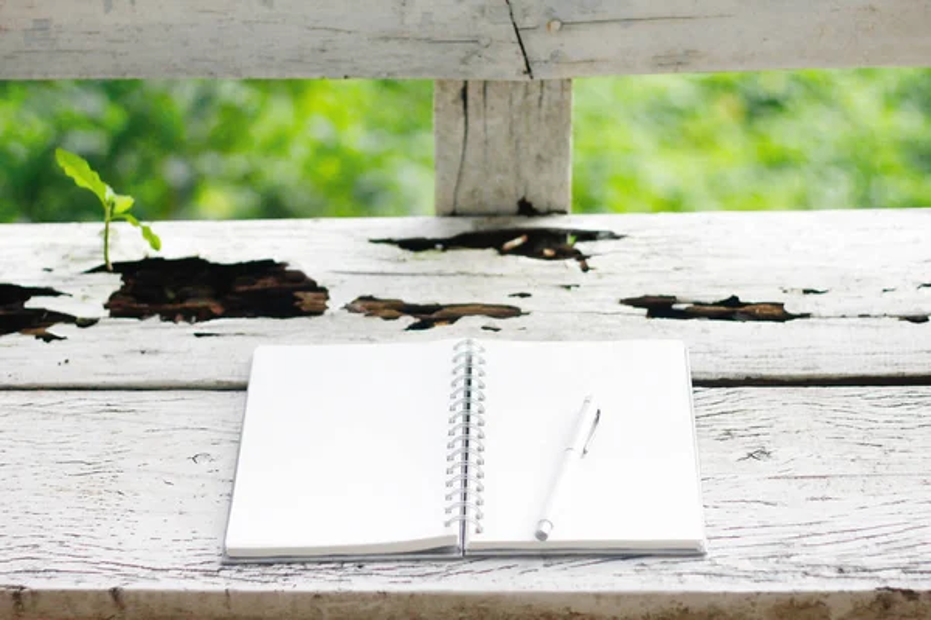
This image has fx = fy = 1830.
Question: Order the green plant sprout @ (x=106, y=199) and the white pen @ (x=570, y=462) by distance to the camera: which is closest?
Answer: the white pen

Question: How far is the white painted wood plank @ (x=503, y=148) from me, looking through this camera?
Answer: 1.48 metres

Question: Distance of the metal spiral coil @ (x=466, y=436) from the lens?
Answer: 1.26 metres

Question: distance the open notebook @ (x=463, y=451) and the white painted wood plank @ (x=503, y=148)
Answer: 0.33 metres

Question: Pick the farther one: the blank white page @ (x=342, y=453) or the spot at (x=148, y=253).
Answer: the spot at (x=148, y=253)

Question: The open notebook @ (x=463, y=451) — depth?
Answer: 1.25 metres

